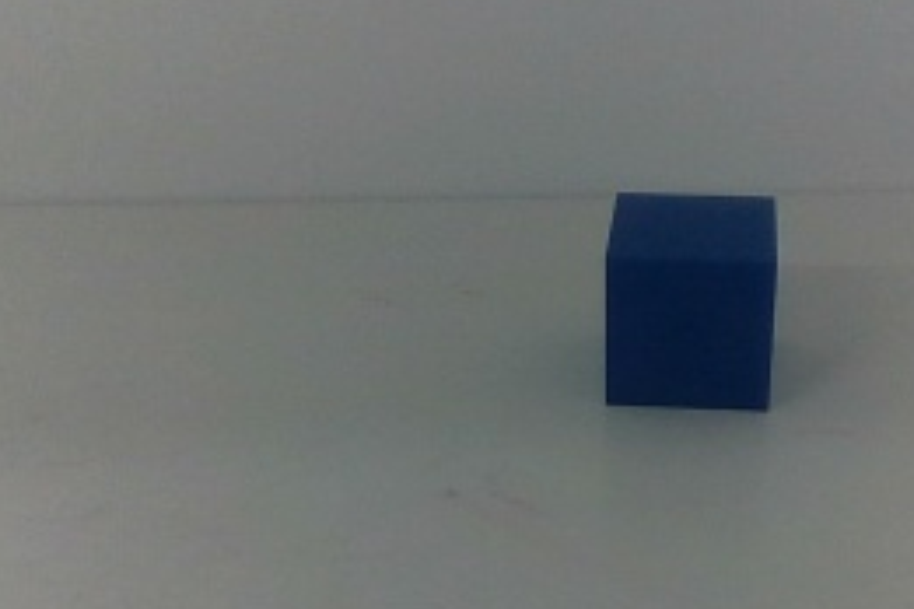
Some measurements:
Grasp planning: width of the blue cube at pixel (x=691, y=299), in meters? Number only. 0.049
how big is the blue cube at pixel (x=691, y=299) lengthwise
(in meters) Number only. 0.070
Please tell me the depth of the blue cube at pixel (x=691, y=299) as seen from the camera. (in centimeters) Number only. 46.7
